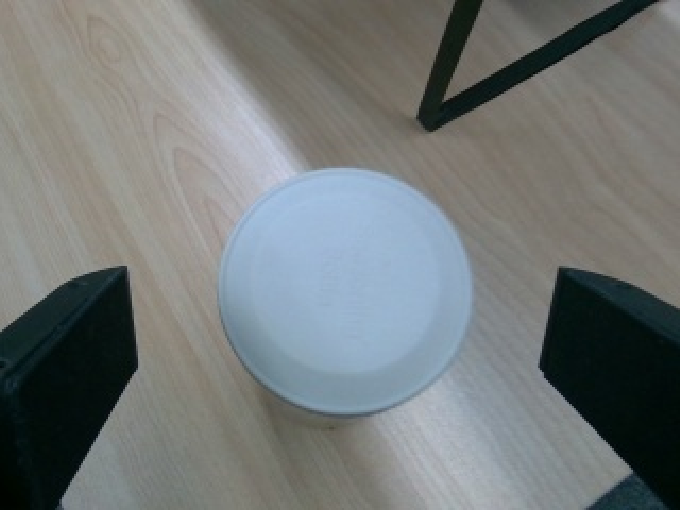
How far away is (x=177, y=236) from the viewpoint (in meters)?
0.28

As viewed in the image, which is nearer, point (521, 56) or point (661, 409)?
point (661, 409)

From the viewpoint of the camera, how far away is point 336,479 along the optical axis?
241mm

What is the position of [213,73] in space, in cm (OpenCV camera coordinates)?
(-8.9, -12.8, 31.8)

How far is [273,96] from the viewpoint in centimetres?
31.6

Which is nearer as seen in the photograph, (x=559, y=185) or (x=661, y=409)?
(x=661, y=409)

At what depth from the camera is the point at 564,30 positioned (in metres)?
0.36

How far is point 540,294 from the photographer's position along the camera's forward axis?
28.6cm

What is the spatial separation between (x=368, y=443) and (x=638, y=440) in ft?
0.61

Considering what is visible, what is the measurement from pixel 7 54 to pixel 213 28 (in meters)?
0.15

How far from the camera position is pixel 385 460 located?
24.7cm

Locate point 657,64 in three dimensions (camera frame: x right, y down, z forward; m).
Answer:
(0.225, -0.136, 0.351)

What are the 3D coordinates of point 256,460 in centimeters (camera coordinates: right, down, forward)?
(-4.5, 10.9, 24.0)

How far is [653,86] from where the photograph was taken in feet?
1.13

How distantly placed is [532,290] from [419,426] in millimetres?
106

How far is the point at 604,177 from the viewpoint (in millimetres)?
316

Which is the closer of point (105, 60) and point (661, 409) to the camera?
point (661, 409)

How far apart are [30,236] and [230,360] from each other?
0.477 ft

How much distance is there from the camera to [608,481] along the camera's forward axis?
252 mm

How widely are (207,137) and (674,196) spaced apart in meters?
0.30

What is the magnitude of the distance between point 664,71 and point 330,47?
23.7 cm
